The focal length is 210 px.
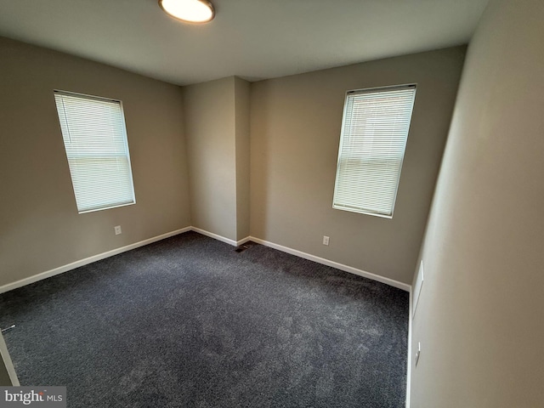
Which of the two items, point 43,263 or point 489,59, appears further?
point 43,263

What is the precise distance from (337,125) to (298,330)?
2135mm

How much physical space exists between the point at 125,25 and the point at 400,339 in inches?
131

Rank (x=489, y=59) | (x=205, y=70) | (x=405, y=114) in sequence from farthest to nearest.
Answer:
(x=205, y=70) > (x=405, y=114) > (x=489, y=59)

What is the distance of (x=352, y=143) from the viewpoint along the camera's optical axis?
7.81 ft

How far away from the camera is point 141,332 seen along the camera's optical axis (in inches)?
67.9

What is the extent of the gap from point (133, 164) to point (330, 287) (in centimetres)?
303

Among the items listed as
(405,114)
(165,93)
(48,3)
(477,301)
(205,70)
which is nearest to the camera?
(477,301)

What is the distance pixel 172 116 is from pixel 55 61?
1.29 meters

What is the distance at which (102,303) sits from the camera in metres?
2.03

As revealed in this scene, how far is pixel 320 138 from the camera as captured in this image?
100 inches

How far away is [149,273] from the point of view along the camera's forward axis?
8.31 ft

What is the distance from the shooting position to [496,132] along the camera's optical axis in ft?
2.48

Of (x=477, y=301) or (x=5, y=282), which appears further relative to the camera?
(x=5, y=282)

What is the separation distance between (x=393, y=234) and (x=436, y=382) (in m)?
1.66

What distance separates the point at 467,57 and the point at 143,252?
159 inches

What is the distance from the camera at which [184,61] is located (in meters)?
2.29

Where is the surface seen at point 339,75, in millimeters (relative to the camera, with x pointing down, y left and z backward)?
(-1408, -739, -2303)

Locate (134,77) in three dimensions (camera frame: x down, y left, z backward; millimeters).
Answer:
(-1647, 1791, -2748)

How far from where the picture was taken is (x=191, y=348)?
1598mm

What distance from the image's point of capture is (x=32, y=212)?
2.19 m

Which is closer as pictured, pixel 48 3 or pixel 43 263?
pixel 48 3

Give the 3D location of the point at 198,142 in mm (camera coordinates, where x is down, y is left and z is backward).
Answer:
(-970, 1157, -3314)
